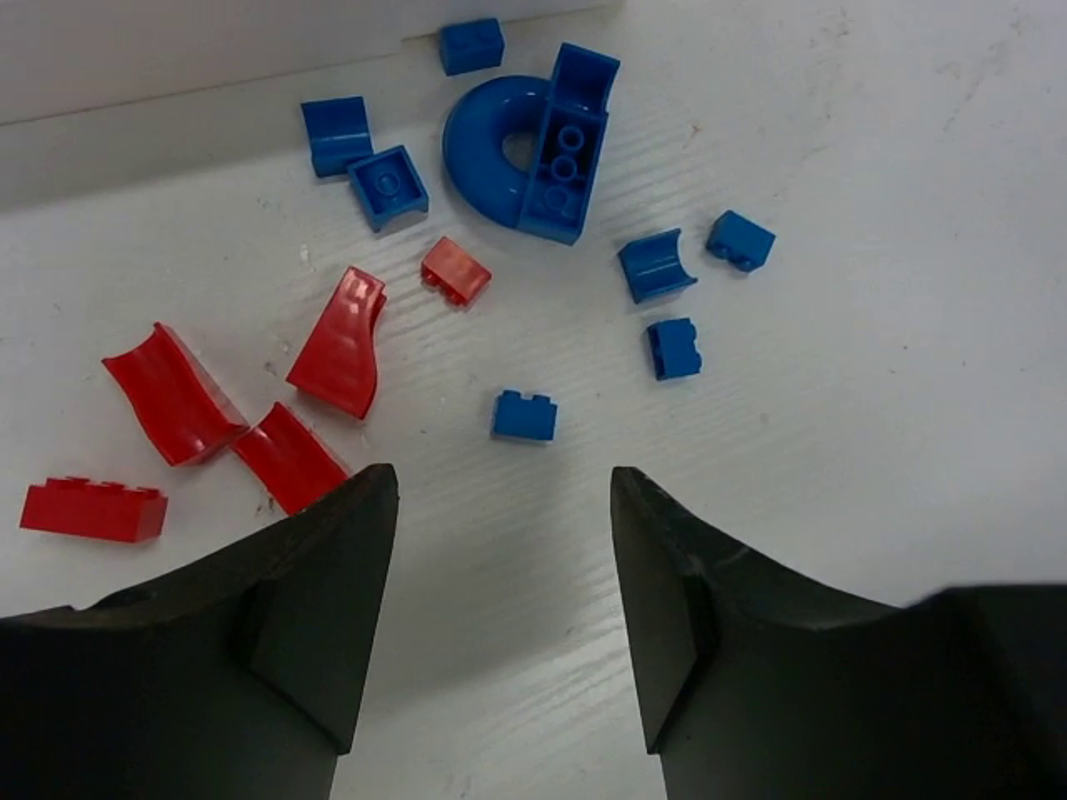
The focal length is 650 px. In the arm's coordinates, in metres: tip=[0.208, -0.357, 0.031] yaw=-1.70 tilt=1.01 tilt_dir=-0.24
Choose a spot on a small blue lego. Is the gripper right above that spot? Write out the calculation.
Small blue lego: pixel (390, 190)
Spot straight below the gripper: (499, 480)
Error right in the image: about -0.030 m
Error up in the image: about 0.073 m
Image right, in the arm's axes = (cos(yaw), sin(yaw)) = (cos(-1.70), sin(-1.70)) = (-0.129, -0.992)
Image up, in the arm's axes = (-sin(yaw), cos(yaw)) = (0.992, -0.129)
Move = error right * image right + error up * image up = -0.030 * (-0.129, -0.992) + 0.073 * (0.992, -0.129) = (0.076, 0.020) m
New position = tip + move = (0.208, -0.357) + (0.076, 0.020) = (0.284, -0.337) m
Length of the move = sqrt(0.076^2 + 0.020^2) = 0.079 m
Lined up (within 0.02 m)? 0.079 >= 0.02, so no
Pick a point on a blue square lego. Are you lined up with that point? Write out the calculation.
Blue square lego: pixel (520, 417)
Spot straight below the gripper: (499, 480)
Error right in the image: about 0.004 m
Error up in the image: about 0.016 m
Image right, in the arm's axes = (cos(yaw), sin(yaw)) = (cos(-1.70), sin(-1.70)) = (-0.129, -0.992)
Image up, in the arm's axes = (-sin(yaw), cos(yaw)) = (0.992, -0.129)
Move = error right * image right + error up * image up = 0.004 * (-0.129, -0.992) + 0.016 * (0.992, -0.129) = (0.015, -0.006) m
New position = tip + move = (0.208, -0.357) + (0.015, -0.006) = (0.223, -0.363) m
Length of the move = sqrt(0.015^2 + (-0.006)^2) = 0.016 m
Lined up (within 0.02 m)? 0.016 < 0.02, so yes
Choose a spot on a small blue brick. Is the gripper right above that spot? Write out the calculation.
Small blue brick: pixel (472, 45)
Spot straight below the gripper: (499, 480)
Error right in the image: about -0.010 m
Error up in the image: about 0.114 m
Image right, in the arm's axes = (cos(yaw), sin(yaw)) = (cos(-1.70), sin(-1.70)) = (-0.129, -0.992)
Image up, in the arm's axes = (-sin(yaw), cos(yaw)) = (0.992, -0.129)
Move = error right * image right + error up * image up = -0.010 * (-0.129, -0.992) + 0.114 * (0.992, -0.129) = (0.114, -0.005) m
New position = tip + move = (0.208, -0.357) + (0.114, -0.005) = (0.322, -0.362) m
Length of the move = sqrt(0.114^2 + (-0.005)^2) = 0.114 m
Lined up (within 0.02 m)? 0.114 >= 0.02, so no
